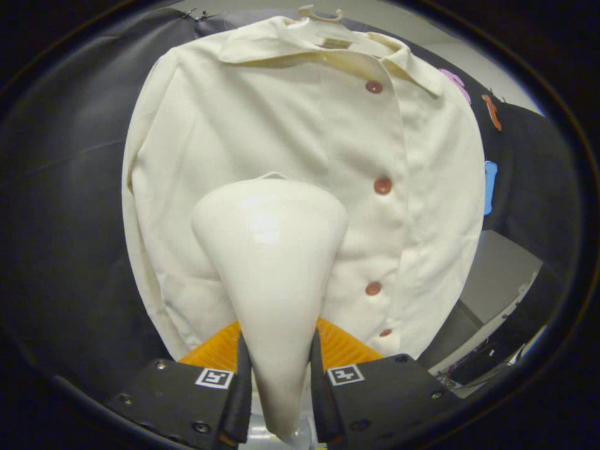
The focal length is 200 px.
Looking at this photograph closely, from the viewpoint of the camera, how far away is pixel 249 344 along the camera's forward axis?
0.309 ft

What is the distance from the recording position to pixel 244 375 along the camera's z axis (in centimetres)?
6.2

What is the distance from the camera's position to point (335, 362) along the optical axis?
0.074 metres

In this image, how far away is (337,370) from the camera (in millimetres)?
62

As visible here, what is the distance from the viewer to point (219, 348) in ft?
0.276

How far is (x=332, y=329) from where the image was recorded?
11.3 centimetres

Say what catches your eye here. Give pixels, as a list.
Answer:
- white garment steamer [269,250]
- cream buttoned shirt [278,125]
- pale hanger [319,22]
- dark cloth wall [53,207]
